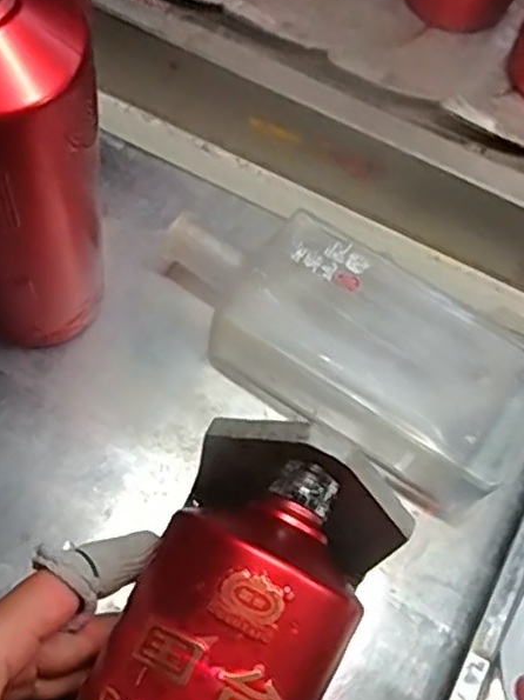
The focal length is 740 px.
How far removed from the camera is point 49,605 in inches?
10.05

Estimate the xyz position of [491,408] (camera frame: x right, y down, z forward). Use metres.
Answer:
(0.118, 0.033, 0.402)

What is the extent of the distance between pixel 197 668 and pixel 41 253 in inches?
8.07

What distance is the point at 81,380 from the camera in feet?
1.40

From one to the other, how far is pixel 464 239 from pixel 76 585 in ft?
1.20

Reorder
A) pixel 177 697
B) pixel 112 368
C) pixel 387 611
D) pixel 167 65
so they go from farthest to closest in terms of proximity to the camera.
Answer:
pixel 167 65, pixel 112 368, pixel 387 611, pixel 177 697

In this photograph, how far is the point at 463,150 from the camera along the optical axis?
0.50 m

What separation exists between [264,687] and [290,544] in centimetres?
6.0

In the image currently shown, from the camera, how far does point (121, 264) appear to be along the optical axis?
47.1 centimetres

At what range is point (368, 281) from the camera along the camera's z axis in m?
0.42

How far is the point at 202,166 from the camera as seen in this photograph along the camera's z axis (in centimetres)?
54.3

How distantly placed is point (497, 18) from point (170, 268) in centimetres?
28.0

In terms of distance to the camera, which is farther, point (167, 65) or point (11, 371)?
point (167, 65)

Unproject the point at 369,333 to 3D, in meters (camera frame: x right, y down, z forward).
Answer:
(0.056, -0.007, 0.409)

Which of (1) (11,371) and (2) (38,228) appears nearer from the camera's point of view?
(2) (38,228)

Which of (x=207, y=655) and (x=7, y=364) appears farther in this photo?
(x=7, y=364)

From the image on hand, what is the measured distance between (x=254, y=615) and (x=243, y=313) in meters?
0.20

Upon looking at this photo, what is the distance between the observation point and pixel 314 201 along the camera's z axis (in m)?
0.56

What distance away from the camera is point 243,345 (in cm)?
41.3

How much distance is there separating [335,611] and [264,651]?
3.6 centimetres

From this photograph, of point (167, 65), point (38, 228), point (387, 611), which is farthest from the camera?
point (167, 65)

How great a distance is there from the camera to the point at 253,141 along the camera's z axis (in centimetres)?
53.8

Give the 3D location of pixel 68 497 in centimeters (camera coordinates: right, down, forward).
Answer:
(-10.7, 8.1, 39.3)
